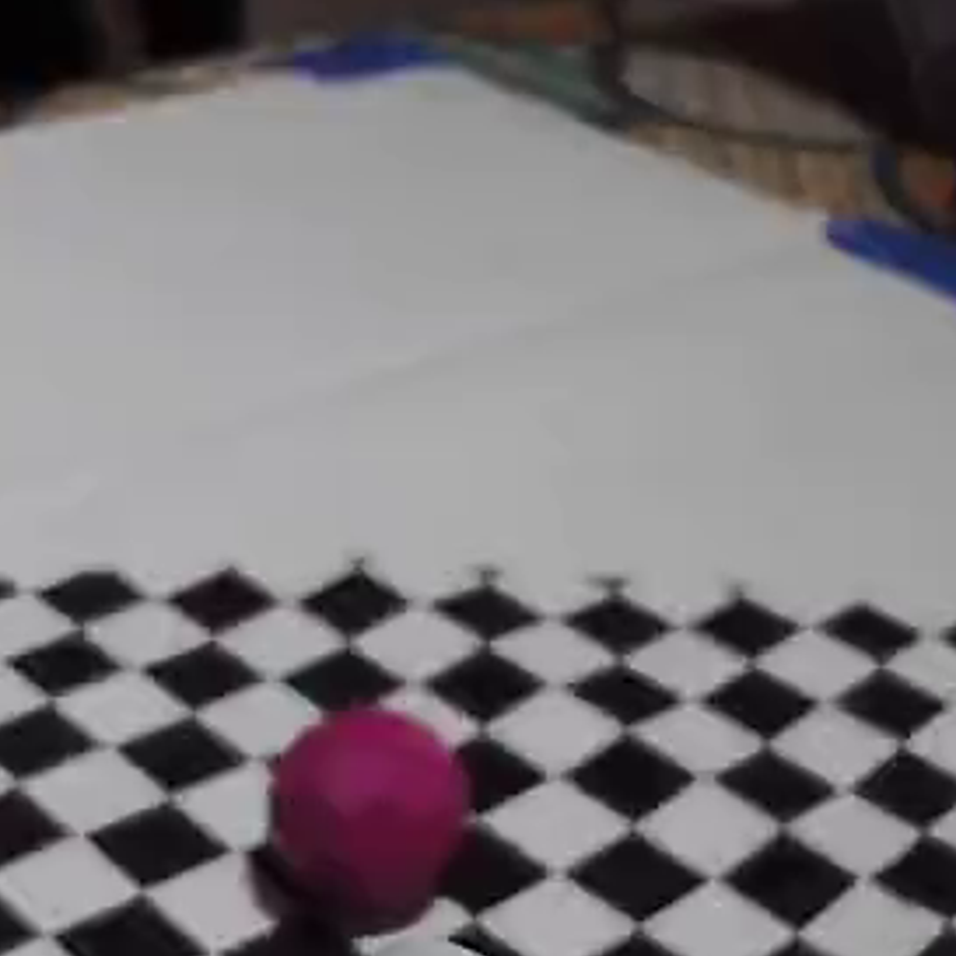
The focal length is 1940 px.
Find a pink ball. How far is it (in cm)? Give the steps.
Position in the image: (369, 789)
Edge pixels: (320, 900), (411, 718)
Span in the image = √((411 − 320)² + (900 − 718)²) = 203 px
Physical span ≈ 3.3 cm
Depth = focal length × physical span ÷ span in the image = 1940 × 3.3 ÷ 203 = 31.5 cm
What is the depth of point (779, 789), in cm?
35.0
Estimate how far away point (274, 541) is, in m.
0.432
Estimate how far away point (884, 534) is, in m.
0.432
